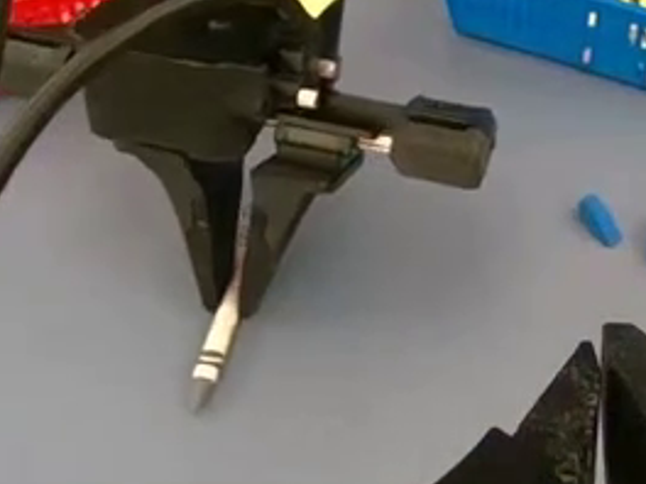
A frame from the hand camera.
Q: Say whether the spot at pixel 407,411 is located less than 10 cm from the camera that shot this.
[1] No [2] Yes
A: 1
Q: Is the spot at pixel 59,130 in front of the spot at pixel 28,67, as seen from the camera?
[1] Yes [2] No
A: 2
Q: depth of the spot at pixel 52,11
[1] 121.2 cm [2] 39.5 cm [3] 69.2 cm
A: 2
Q: Find the distance between the spot at pixel 74,377 and the camera.
[1] 14.1 cm [2] 21.6 cm [3] 33.2 cm
A: 3
Q: What's the depth of the spot at pixel 309,50 in this frame?
[1] 26.6 cm [2] 47.7 cm
A: 1
